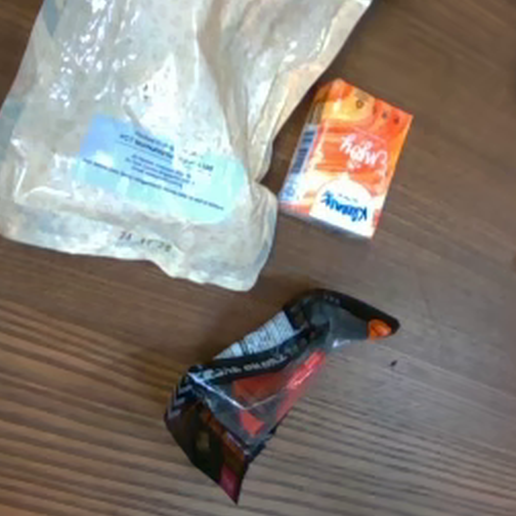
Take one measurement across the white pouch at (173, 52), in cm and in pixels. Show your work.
Physical span: about 13.3 cm
Opposite edges: (43, 5), (299, 98)
Span in the image = sqrt((299 - 43)^2 + (98 - 5)^2) = 272 px
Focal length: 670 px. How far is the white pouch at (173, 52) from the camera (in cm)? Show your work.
Distance from the camera = focal length * physical span / span in the image = 670 * 13.3 / 272 = 32.8 cm
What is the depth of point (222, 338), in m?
0.36
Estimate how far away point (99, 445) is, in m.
0.34
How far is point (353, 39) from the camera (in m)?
0.38
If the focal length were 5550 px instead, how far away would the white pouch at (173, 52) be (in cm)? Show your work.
Distance from the camera = focal length * physical span / span in the image = 5550 * 13.3 / 272 = 271.4 cm
